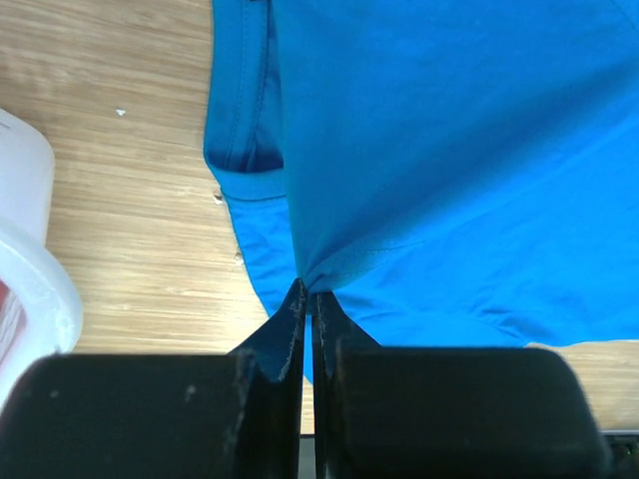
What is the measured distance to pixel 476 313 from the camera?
11.49 inches

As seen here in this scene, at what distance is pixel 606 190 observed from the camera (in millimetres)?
239

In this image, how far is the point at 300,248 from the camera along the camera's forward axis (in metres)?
0.152

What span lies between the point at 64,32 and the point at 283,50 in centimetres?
8.6

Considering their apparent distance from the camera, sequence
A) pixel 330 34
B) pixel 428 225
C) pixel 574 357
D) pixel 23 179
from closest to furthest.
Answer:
pixel 23 179, pixel 330 34, pixel 428 225, pixel 574 357

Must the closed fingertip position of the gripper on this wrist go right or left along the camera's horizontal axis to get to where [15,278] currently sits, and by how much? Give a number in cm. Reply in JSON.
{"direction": "left", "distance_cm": 7.0}

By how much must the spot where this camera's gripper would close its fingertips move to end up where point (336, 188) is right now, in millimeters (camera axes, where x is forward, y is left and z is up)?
(18, -10, 41)

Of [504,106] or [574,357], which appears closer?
[504,106]

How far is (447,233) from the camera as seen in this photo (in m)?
0.240

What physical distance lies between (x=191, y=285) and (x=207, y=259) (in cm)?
2.4

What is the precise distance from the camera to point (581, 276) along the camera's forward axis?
0.934 feet

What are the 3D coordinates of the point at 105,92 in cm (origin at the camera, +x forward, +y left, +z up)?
(16.9, 9.3, 6.5)

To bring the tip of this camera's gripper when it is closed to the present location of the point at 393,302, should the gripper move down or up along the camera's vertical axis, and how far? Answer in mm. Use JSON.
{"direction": "down", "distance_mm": 23}

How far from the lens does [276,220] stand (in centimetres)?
21.6

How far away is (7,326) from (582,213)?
29.8 centimetres

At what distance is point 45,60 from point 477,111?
18.9 cm

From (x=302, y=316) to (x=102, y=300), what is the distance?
18.7cm

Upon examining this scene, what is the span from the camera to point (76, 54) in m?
0.158

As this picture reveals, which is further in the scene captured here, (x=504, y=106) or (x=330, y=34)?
(x=504, y=106)

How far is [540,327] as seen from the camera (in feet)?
1.006

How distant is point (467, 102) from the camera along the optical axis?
183mm

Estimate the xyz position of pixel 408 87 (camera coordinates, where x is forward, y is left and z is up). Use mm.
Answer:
(177, -40, 70)

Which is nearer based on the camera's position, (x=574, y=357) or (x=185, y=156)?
(x=185, y=156)

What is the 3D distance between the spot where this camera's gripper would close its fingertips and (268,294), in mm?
103

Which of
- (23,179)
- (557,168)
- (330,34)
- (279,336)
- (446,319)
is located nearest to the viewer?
(279,336)

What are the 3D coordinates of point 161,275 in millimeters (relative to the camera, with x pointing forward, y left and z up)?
(235, 96, -21)

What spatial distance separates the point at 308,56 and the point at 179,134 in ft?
0.230
